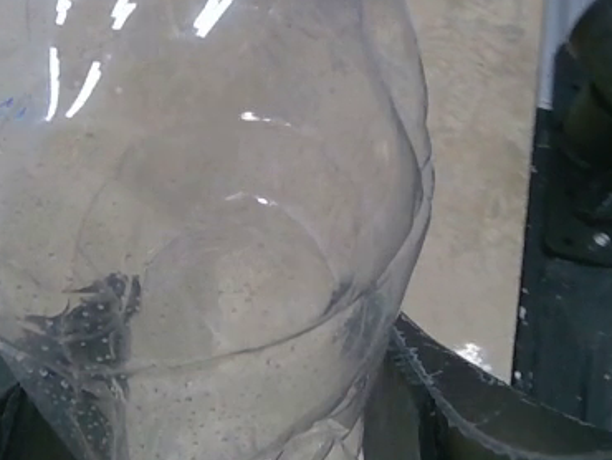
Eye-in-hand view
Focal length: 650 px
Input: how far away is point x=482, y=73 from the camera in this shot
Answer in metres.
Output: 0.528 metres.
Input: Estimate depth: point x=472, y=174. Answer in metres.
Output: 0.482 metres.
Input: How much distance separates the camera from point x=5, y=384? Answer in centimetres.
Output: 8.6 centimetres.
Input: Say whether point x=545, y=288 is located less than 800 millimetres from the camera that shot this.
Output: Yes.
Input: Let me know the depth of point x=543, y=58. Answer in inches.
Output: 21.1 inches.
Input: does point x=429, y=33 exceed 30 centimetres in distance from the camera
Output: Yes.
